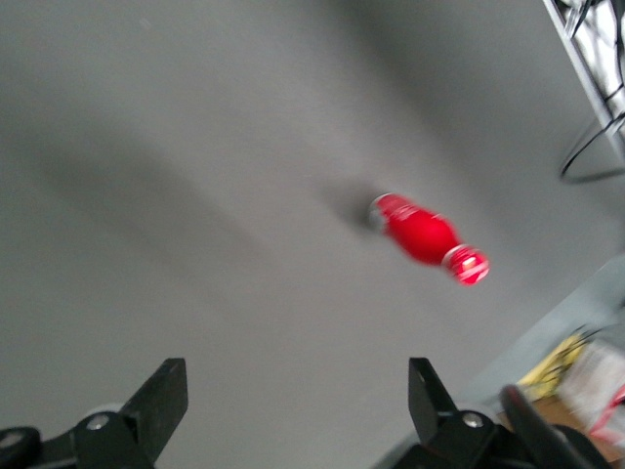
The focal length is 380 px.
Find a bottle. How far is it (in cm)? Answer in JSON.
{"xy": [422, 232], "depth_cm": 36.5}
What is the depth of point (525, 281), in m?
0.56
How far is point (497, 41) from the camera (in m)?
0.44
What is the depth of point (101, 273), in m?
0.42
